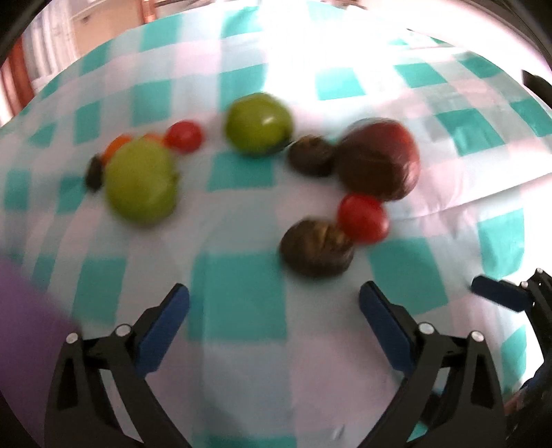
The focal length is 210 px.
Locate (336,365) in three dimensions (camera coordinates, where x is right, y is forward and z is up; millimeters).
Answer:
(32, 92, -72)

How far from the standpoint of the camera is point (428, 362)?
0.046 metres

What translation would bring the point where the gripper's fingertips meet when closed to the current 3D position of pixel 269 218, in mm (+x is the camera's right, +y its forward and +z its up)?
(-3, 17, 41)

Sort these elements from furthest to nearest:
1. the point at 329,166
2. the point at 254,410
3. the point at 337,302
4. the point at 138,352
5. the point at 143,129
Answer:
the point at 143,129 > the point at 329,166 > the point at 337,302 > the point at 254,410 > the point at 138,352

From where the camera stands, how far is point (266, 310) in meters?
0.111

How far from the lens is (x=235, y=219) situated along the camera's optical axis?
0.148m

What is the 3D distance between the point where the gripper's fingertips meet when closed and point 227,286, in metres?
0.030

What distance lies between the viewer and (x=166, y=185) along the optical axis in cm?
12.3

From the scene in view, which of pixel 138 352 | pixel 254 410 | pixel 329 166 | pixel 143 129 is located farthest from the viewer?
pixel 143 129

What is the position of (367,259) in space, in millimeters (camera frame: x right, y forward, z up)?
(59, 127, -20)

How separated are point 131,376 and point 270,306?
82 mm

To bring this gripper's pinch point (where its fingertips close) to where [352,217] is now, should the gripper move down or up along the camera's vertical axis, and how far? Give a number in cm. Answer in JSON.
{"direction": "up", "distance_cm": 4.1}

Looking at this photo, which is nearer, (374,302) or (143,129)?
(374,302)

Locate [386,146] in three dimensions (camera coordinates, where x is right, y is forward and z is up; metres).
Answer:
(0.070, 0.113, 0.051)

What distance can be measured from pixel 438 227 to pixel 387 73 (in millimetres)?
197

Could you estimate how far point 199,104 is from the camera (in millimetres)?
201

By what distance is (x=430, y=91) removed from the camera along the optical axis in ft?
0.497

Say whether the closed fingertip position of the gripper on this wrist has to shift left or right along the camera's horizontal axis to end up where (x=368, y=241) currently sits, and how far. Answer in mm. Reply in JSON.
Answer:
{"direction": "right", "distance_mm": 57}

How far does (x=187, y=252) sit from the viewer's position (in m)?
0.133

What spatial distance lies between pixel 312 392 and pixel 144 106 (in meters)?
0.307

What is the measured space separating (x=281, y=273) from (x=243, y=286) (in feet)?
0.076

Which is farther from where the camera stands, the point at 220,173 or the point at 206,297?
the point at 220,173

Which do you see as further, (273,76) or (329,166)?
(273,76)

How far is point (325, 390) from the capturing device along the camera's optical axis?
8.4 centimetres

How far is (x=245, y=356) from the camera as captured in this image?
96mm

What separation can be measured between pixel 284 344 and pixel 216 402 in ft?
0.166

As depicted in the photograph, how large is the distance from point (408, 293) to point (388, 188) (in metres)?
0.068
